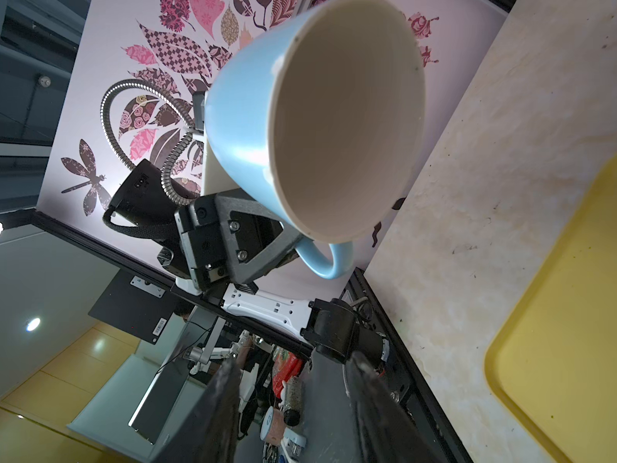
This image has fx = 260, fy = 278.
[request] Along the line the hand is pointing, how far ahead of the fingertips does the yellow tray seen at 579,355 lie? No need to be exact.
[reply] Approximately 9 cm
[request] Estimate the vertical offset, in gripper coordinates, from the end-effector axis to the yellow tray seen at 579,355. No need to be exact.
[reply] 11 cm down
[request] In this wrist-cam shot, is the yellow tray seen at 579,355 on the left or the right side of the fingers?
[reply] Right
